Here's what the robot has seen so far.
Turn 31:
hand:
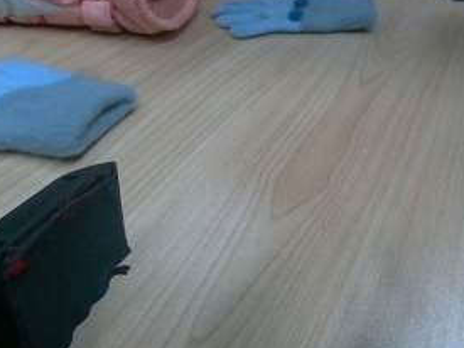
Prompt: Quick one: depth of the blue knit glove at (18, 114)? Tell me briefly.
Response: Estimated at 18.9 centimeters.

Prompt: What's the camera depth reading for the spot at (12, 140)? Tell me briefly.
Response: Maybe 18.2 centimeters.

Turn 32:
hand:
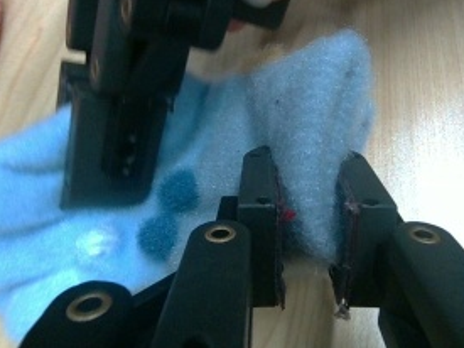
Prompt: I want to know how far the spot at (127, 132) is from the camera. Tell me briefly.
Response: Roughly 9.7 centimeters.

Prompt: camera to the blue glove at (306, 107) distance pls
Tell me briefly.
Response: 9.5 centimeters from the camera.

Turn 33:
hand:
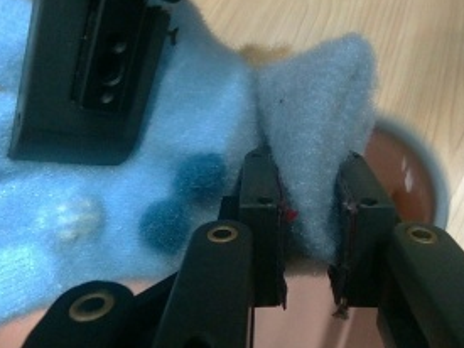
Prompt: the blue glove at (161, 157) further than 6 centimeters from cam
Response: yep

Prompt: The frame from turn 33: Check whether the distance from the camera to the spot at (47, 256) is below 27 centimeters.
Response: yep

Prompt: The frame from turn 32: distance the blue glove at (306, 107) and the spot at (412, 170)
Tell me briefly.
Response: Roughly 5.2 centimeters in a straight line.

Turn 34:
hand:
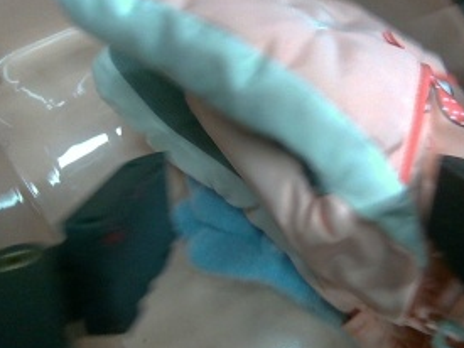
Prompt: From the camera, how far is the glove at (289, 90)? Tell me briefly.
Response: I'd estimate 7.6 centimeters.

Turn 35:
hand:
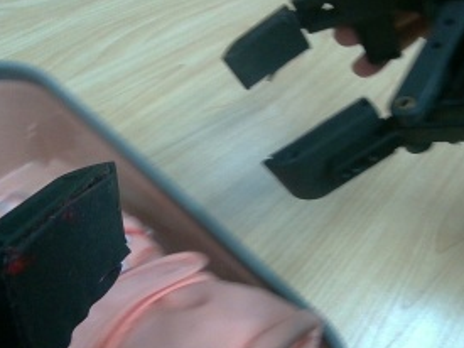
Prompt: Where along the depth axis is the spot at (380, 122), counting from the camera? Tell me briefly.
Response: Roughly 11.1 centimeters.

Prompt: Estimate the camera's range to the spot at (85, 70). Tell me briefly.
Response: About 34.8 centimeters.

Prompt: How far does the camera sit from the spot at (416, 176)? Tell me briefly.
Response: Roughly 31.4 centimeters.

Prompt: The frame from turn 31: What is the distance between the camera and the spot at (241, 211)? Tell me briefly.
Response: Estimated at 15.9 centimeters.

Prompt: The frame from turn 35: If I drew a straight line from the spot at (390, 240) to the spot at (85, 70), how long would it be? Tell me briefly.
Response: It comes to 30.6 centimeters.

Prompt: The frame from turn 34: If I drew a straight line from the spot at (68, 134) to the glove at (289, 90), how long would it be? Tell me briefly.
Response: It comes to 13.9 centimeters.

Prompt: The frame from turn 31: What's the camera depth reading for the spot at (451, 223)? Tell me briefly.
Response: That's 15.2 centimeters.

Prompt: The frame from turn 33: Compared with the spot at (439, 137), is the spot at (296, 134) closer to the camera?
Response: yep

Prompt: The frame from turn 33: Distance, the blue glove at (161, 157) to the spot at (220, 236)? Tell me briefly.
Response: ~6.4 centimeters

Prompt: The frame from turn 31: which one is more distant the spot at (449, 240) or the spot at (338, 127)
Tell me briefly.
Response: The spot at (338, 127) is the more distant one.

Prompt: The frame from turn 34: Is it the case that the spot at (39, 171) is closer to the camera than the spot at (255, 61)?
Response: nope

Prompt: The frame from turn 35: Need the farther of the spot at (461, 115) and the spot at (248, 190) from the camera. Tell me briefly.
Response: The spot at (248, 190), it's more distant.

